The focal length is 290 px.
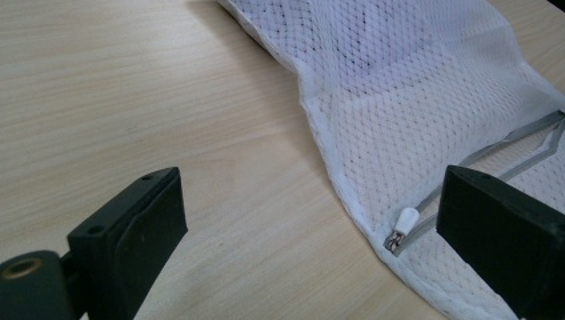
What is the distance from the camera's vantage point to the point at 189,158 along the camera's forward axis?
0.583ft

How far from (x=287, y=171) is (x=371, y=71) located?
119mm

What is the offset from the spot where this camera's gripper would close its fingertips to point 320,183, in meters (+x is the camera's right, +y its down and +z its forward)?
(0.015, 0.008, 0.076)

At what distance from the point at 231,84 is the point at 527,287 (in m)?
0.196

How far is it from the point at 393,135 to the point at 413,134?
16mm

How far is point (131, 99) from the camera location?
0.189m

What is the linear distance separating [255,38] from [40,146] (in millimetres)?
164

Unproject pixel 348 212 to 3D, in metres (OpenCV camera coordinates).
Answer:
(0.041, 0.033, 0.182)

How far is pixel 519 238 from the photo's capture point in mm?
67

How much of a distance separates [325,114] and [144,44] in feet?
0.476

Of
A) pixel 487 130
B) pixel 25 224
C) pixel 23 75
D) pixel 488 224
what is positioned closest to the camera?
pixel 488 224

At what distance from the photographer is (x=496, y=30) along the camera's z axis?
0.985ft

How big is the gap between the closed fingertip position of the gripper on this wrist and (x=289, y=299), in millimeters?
75

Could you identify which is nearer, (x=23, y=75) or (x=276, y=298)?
(x=276, y=298)

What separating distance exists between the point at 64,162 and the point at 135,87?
6.5cm

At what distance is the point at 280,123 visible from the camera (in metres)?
0.207

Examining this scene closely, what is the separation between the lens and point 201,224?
0.159 meters

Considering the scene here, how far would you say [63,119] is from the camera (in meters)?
0.172

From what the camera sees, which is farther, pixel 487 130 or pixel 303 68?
pixel 487 130

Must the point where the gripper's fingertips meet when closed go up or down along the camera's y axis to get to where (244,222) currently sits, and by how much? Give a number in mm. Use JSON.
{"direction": "down", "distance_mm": 28}

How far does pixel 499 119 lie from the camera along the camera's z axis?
0.243 metres

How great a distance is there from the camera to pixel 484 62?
0.282 m

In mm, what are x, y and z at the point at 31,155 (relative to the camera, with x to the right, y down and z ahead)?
(-138, -3, 157)

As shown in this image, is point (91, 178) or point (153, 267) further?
point (91, 178)

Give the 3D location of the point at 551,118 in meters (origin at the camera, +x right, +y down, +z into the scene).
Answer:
(0.255, -0.040, 0.273)

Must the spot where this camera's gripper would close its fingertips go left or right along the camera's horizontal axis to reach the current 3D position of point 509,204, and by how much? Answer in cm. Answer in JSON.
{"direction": "right", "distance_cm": 4.6}

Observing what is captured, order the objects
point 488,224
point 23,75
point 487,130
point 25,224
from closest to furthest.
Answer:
point 488,224 → point 25,224 → point 23,75 → point 487,130
